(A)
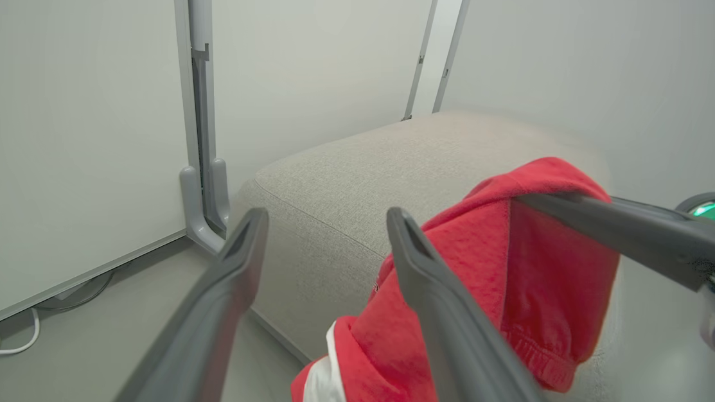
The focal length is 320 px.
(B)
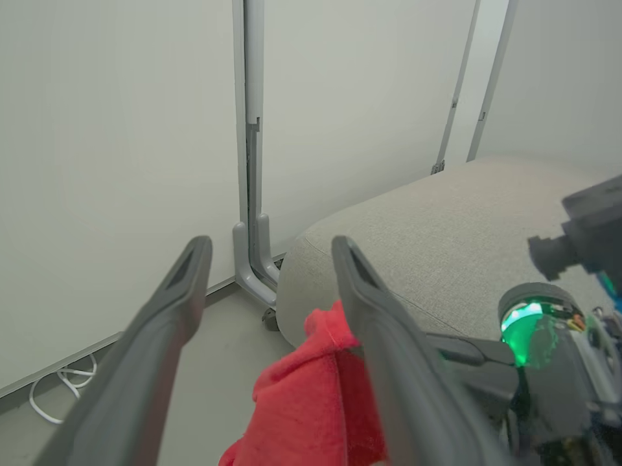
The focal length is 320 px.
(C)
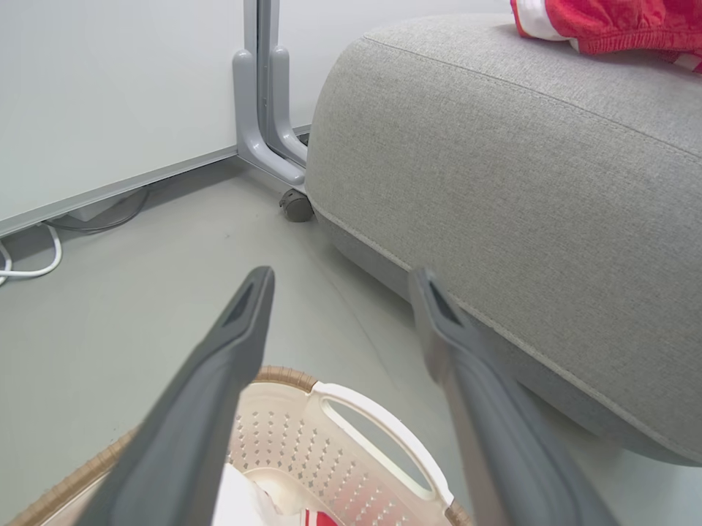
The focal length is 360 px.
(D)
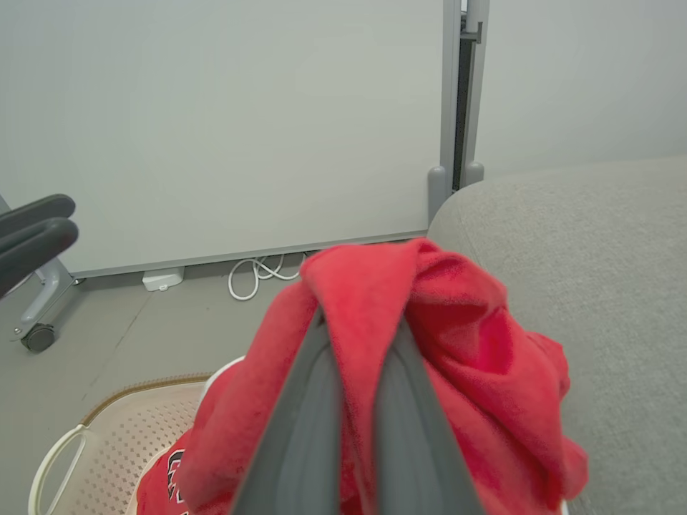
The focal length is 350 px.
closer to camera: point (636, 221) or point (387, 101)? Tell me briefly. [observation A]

Point (636, 221), by the look of it.

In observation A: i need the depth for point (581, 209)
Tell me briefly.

Maybe 141 mm.

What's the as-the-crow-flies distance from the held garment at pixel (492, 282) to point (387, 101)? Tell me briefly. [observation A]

Roughly 1300 mm.

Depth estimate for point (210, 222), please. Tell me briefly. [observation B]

Looks like 748 mm.

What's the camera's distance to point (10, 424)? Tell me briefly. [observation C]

350 mm from the camera.

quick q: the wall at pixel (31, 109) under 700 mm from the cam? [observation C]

yes

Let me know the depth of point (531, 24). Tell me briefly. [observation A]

It's roughly 1172 mm from the lens.

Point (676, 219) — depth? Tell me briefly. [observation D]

That's 297 mm.

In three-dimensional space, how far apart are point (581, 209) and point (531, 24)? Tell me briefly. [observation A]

I'd say 1344 mm.

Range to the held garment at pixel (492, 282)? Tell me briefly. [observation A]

Estimated at 152 mm.

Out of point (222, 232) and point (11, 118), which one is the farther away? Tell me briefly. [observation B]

Probably point (222, 232).

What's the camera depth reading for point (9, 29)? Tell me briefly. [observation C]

Looks like 347 mm.

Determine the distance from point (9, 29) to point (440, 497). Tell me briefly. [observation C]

Roughly 586 mm in a straight line.

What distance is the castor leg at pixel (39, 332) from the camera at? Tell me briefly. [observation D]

Depth: 795 mm.

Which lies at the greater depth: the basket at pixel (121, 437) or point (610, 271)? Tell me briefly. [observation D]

The more distant is the basket at pixel (121, 437).

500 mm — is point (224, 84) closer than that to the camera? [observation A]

no

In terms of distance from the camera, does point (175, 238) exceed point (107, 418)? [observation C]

yes

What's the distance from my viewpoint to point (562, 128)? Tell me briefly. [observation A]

Somewhere near 1216 mm.

